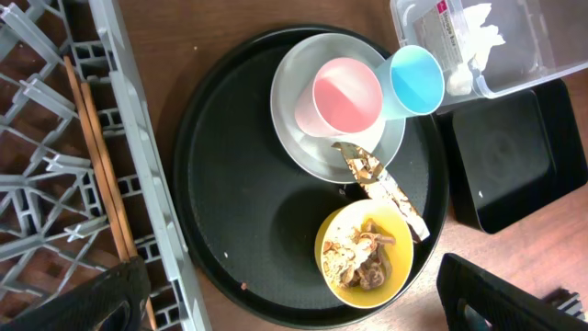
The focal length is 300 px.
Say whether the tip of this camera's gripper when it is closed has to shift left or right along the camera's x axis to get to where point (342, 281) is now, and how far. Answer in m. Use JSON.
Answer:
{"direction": "right", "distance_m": 0.057}

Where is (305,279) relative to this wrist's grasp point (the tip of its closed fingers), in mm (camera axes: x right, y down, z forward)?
(14, 101, 262)

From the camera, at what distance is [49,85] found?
0.915 feet

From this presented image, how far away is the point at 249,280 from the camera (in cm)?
33.4

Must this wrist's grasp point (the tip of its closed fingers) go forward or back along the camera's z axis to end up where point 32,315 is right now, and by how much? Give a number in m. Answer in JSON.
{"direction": "back", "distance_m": 0.034}

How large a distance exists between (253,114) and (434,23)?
25.5cm

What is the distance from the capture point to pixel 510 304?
0.065m

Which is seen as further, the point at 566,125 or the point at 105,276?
the point at 566,125

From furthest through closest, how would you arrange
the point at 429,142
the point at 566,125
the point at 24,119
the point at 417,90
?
1. the point at 566,125
2. the point at 429,142
3. the point at 417,90
4. the point at 24,119

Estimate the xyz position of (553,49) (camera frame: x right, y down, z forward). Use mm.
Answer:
(457, -206, 521)

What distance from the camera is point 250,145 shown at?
346 mm

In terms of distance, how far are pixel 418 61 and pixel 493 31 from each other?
19.9 cm

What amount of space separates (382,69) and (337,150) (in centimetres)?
11.1

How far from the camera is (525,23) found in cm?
52.7

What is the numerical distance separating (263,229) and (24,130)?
0.249 metres

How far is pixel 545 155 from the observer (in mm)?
526

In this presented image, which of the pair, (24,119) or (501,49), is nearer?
(24,119)

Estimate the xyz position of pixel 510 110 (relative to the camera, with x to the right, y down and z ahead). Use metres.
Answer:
(0.368, -0.094, 0.503)

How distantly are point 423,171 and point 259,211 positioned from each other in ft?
0.804

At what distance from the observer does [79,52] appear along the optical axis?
0.929 ft

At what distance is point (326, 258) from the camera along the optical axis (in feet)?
1.153

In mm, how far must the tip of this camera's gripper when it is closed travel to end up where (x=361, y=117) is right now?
231

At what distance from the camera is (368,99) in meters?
0.305

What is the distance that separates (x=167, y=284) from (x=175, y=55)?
242 mm

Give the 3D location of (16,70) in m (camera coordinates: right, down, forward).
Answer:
(-0.258, -0.089, 0.275)

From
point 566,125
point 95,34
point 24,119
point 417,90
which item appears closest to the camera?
point 24,119
